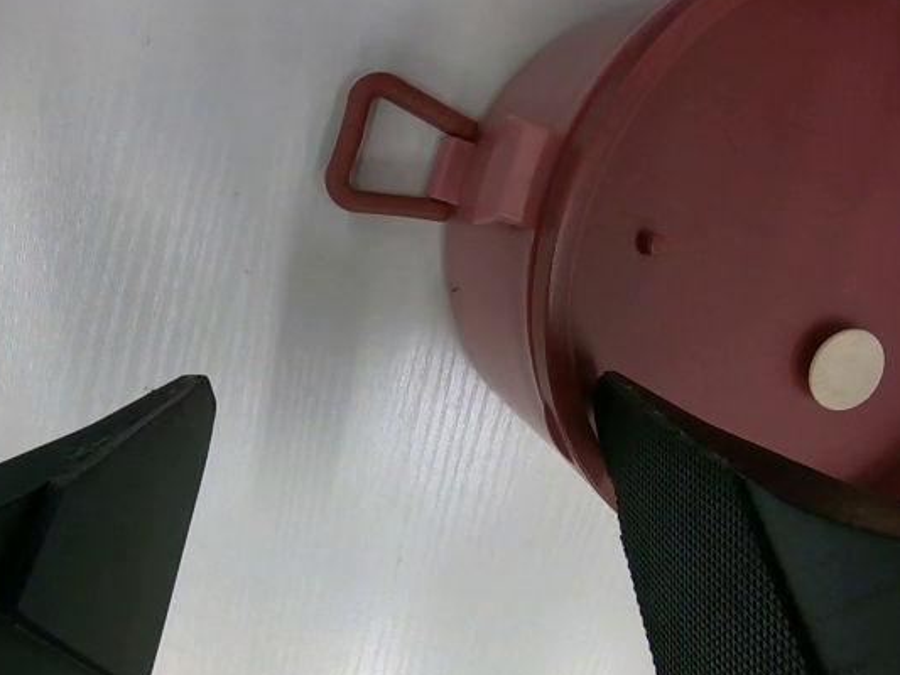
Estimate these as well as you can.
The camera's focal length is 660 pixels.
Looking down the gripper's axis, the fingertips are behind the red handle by 80 millimeters.
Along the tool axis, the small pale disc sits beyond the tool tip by 12 millimeters.
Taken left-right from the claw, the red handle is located 7 millimeters to the left.
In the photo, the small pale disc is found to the right of the gripper.
